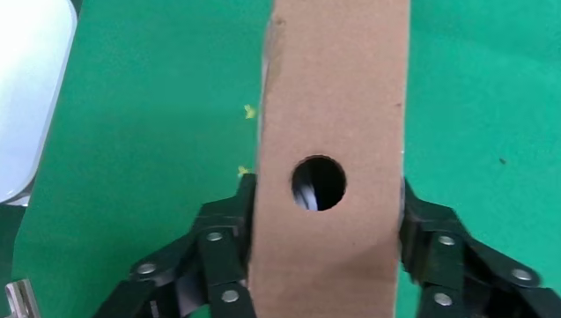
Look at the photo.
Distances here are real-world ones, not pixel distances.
Prompt: Calculate the distance from pixel (218, 306) to pixel (477, 110). Say it as you would aloud.
Response: Thirty-six centimetres.

Prompt: what is distance of pixel (82, 114) to the camera
Say it as you would aloud.
Response: Thirty-seven centimetres.

Prompt: pixel (363, 290) vs pixel (218, 306), which is further away
Response: Pixel (363, 290).

Prompt: Any idea how far pixel (19, 125) is from pixel (363, 290)? Say it as you would aloud.
Response: Thirty-seven centimetres.

Prompt: Pixel (475, 20): less than 89 centimetres from camera?
Response: Yes.

Prompt: Tell me the distance between pixel (475, 20) and pixel (82, 114). Say it as you would aloud.
Response: Thirty-nine centimetres.

